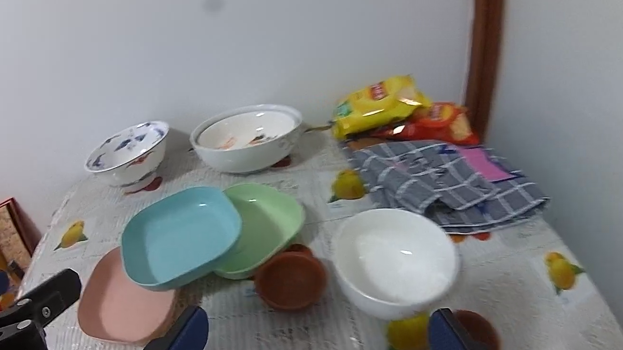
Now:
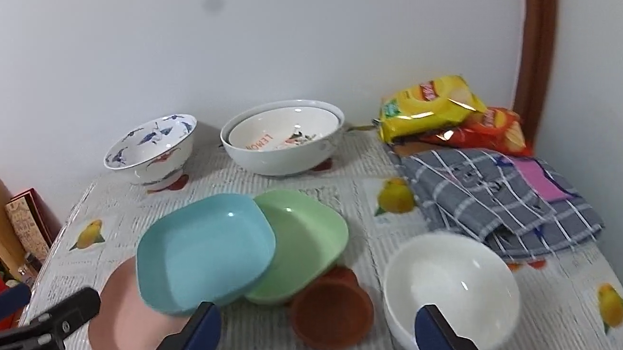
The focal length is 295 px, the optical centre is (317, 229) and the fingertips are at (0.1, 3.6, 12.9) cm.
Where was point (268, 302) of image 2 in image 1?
[235, 275]
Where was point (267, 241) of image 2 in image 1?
[234, 225]
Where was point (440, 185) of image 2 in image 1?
[384, 171]
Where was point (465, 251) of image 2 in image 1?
[405, 223]
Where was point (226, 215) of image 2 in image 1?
[198, 206]
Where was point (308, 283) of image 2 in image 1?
[269, 258]
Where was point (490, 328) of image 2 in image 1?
[430, 286]
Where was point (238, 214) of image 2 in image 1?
[208, 204]
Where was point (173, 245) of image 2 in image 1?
[152, 233]
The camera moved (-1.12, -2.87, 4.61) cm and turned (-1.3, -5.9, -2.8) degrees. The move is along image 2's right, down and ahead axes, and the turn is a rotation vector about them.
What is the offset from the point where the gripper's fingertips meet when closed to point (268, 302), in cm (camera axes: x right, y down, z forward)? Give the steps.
Match in image 1: (235, 275)
Lens distortion: small
Without the rotation = (235, 275) rotated by (1.3, 5.9, 2.8) degrees = (265, 264)
Shift in y = 264 - 302 = -38 px
Pixels from centre = 264 - 229 = 35 px
Depth = (focal length * move down - pixels from centre * move ahead) / shift = (295 * (-2.87) - 35 * 4.61) / (-38) = (-846.65 - 161.35) / (-38) = -1008 / (-38) = 26.5 cm
Right of the camera ≈ -4.6 cm
Down from the camera ≈ 6.7 cm
From the fingertips = (right, down, depth) - fingertips = (-4.6, 6.7, 26.5) - (0.1, 3.6, 12.9) = (-4.7, 3.1, 13.6) cm
Would the fingertips close on that exact spot? no
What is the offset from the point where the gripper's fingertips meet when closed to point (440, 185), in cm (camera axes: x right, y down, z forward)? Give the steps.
Match in image 1: (384, 171)
Lens distortion: too large to triangulate
Depth ≈ 32.0 cm
Right of the camera ≈ 14.3 cm
Down from the camera ≈ -5.1 cm
From the fingertips = (right, down, depth) - fingertips = (14.3, -5.1, 32.0) - (0.1, 3.6, 12.9) = (14.2, -8.7, 19.1) cm
Would the fingertips close on that exact spot? no
